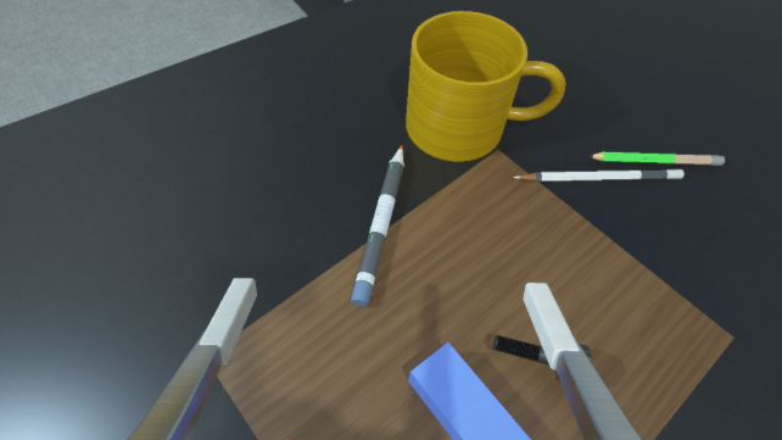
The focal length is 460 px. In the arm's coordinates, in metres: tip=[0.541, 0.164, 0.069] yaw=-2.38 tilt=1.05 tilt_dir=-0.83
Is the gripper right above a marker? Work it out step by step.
Marker: at (378, 232)
Going straight down, the gripper lands at: (384, 376)
Offset right in the picture ~ -0.006 m
Offset up in the picture ~ 0.095 m
Picture right, in the arm's axes = (cos(yaw), sin(yaw)) = (cos(-2.38), sin(-2.38)) = (-0.724, -0.690)
Picture up, in the arm's axes = (-sin(yaw), cos(yaw)) = (0.690, -0.724)
Move = offset right * picture right + offset up * picture up = -0.006 * (-0.724, -0.690) + 0.095 * (0.690, -0.724) = (0.070, -0.065) m
Target = tip + move = (0.541, 0.164) + (0.070, -0.065) = (0.611, 0.099) m
Distance to move = sqrt(0.070**2 + (-0.065)**2) = 0.096 m
Lined up (within 0.02 m)? 0.096 >= 0.02, so no
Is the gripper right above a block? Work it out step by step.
Block: at (478, 423)
Going straight down, the gripper lands at: (384, 376)
Offset right in the picture ~ 0.050 m
Offset up in the picture ~ -0.030 m
Picture right, in the arm's axes = (cos(yaw), sin(yaw)) = (cos(-2.38), sin(-2.38)) = (-0.724, -0.690)
Picture up, in the arm's axes = (-sin(yaw), cos(yaw)) = (0.690, -0.724)
Move = offset right * picture right + offset up * picture up = 0.050 * (-0.724, -0.690) + (-0.030) * (0.690, -0.724) = (-0.057, -0.013) m
Target = tip + move = (0.541, 0.164) + (-0.057, -0.013) = (0.484, 0.151) m
Distance to move = sqrt((-0.057)**2 + (-0.013)**2) = 0.058 m
Lined up (within 0.02 m)? 0.058 >= 0.02, so no
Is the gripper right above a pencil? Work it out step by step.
Pencil: at (603, 176)
Going straight down, the gripper lands at: (384, 376)
Offset right in the picture ~ 0.167 m
Offset up in the picture ~ 0.153 m
Picture right, in the arm's axes = (cos(yaw), sin(yaw)) = (cos(-2.38), sin(-2.38)) = (-0.724, -0.690)
Picture up, in the arm's axes = (-sin(yaw), cos(yaw)) = (0.690, -0.724)
Move = offset right * picture right + offset up * picture up = 0.167 * (-0.724, -0.690) + 0.153 * (0.690, -0.724) = (-0.015, -0.226) m
Target = tip + move = (0.541, 0.164) + (-0.015, -0.226) = (0.526, -0.062) m
Distance to move = sqrt((-0.015)**2 + (-0.226)**2) = 0.226 m
Lined up (within 0.02 m)? 0.226 >= 0.02, so no
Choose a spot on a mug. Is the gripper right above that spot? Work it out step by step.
Mug: at (469, 107)
Going straight down, the gripper lands at: (384, 376)
Offset right in the picture ~ 0.055 m
Offset up in the picture ~ 0.170 m
Picture right, in the arm's axes = (cos(yaw), sin(yaw)) = (cos(-2.38), sin(-2.38)) = (-0.724, -0.690)
Picture up, in the arm's axes = (-sin(yaw), cos(yaw)) = (0.690, -0.724)
Move = offset right * picture right + offset up * picture up = 0.055 * (-0.724, -0.690) + 0.170 * (0.690, -0.724) = (0.077, -0.161) m
Target = tip + move = (0.541, 0.164) + (0.077, -0.161) = (0.618, 0.003) m
Distance to move = sqrt(0.077**2 + (-0.161)**2) = 0.178 m
Lined up (within 0.02 m)? 0.178 >= 0.02, so no
